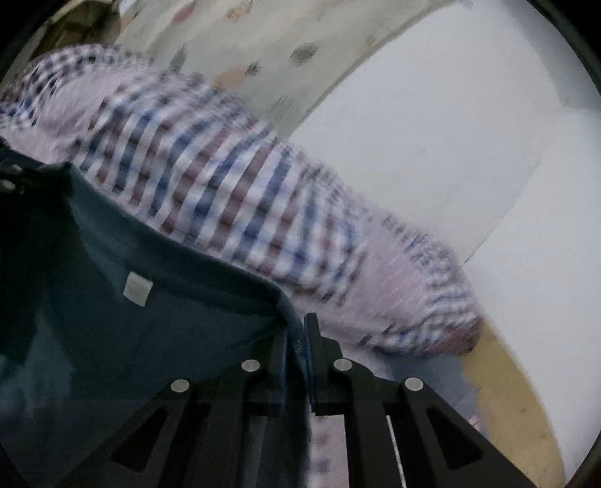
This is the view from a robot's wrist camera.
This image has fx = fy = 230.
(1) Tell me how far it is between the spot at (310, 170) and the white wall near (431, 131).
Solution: about 659 mm
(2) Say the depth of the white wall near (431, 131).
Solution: about 720 mm
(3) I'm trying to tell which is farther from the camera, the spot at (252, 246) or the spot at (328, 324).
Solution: the spot at (328, 324)
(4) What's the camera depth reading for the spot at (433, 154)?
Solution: about 765 mm
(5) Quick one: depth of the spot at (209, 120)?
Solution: about 363 mm
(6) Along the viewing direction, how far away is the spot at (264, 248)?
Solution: about 385 mm
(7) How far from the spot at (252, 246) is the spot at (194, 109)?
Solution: about 302 mm
